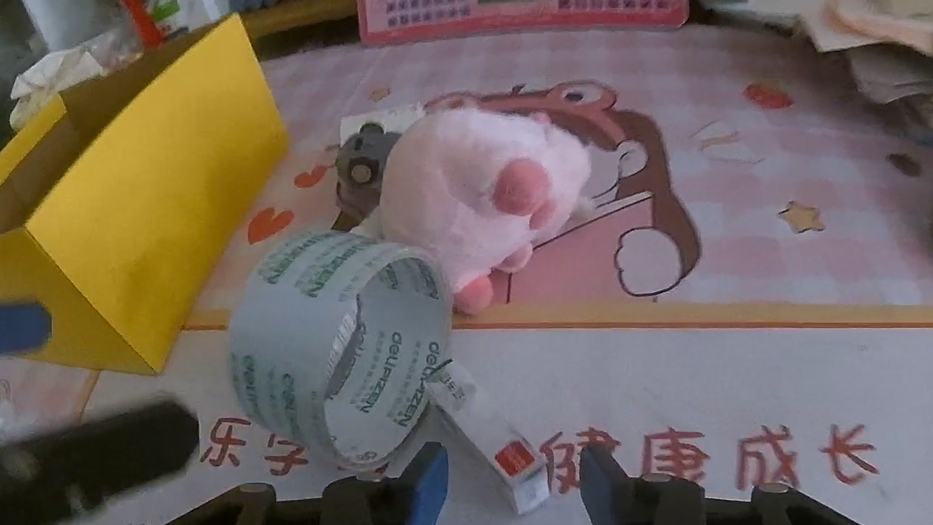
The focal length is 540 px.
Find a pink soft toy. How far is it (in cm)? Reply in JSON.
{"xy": [478, 186], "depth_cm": 19.3}
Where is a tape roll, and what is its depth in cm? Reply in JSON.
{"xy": [339, 324], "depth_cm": 14.9}
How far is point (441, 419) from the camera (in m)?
0.216
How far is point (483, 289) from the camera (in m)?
0.237
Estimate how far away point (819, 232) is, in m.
0.249
